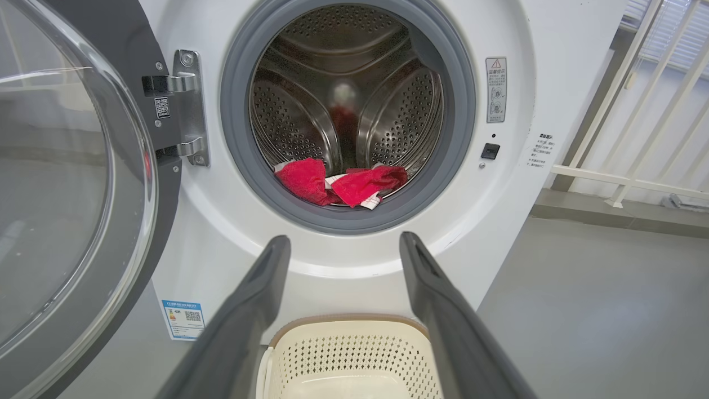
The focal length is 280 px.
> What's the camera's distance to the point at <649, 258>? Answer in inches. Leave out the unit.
42.5
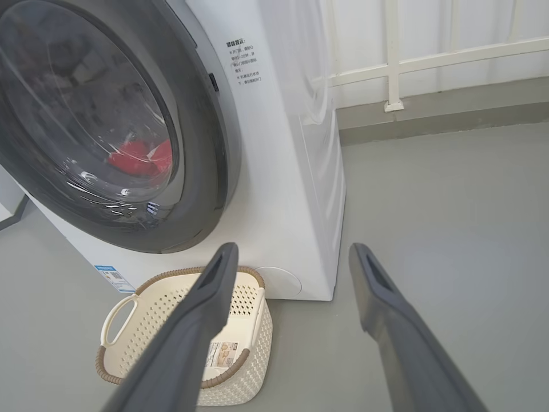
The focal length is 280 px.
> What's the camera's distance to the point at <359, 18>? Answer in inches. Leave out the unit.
36.3
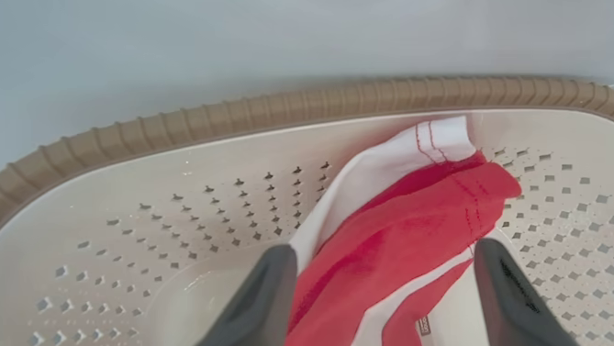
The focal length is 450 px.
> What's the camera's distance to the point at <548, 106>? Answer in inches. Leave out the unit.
6.6
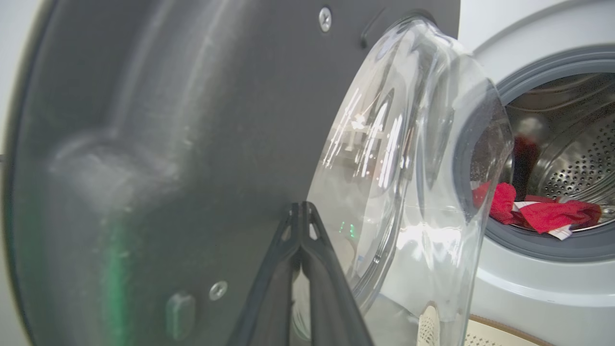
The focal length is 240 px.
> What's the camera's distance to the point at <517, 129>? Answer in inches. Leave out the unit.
22.2
